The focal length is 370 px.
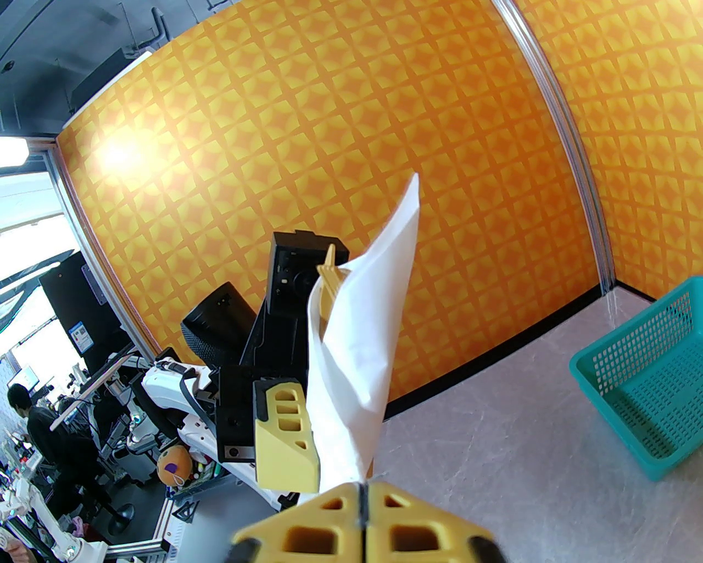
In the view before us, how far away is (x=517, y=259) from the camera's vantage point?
2.430 feet

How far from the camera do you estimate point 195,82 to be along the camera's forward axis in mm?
547

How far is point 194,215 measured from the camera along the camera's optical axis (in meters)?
0.63

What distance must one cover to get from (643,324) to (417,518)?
23.84 inches

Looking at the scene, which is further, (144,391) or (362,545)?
(144,391)

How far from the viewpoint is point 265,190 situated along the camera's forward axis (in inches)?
25.08

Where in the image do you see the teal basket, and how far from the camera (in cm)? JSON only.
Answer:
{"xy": [643, 379], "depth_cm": 46.5}

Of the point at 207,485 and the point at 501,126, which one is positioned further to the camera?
the point at 207,485

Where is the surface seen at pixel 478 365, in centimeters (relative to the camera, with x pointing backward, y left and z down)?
(-77.9, -27.1, 14.0)

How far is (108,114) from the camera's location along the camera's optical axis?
531 millimetres

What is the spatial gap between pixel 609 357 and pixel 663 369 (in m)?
0.13

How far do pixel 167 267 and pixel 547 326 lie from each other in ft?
2.72

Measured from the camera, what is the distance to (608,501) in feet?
1.11

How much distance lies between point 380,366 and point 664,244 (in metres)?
0.74

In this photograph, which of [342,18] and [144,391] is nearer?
[144,391]

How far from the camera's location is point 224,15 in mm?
506

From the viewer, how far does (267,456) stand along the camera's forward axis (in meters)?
0.15

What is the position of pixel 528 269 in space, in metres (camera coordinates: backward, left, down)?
(-0.751, -0.381, -0.073)
